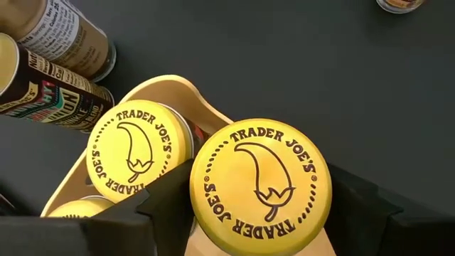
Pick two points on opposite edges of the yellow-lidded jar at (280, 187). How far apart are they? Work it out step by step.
Actual span ≈ 4.6 cm
Edges: (190, 187), (331, 187)
Span in pixels = 331 - 190 = 141 px
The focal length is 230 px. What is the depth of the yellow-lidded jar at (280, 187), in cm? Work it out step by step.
Distance from the camera = focal length * actual span / span in pixels = 230 * 4.6 / 141 = 7.5 cm
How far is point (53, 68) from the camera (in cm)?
16.4
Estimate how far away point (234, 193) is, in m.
0.07
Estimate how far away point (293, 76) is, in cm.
21.1
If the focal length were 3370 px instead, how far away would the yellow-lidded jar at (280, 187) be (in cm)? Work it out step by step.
Distance from the camera = focal length * actual span / span in pixels = 3370 * 4.6 / 141 = 109.9 cm
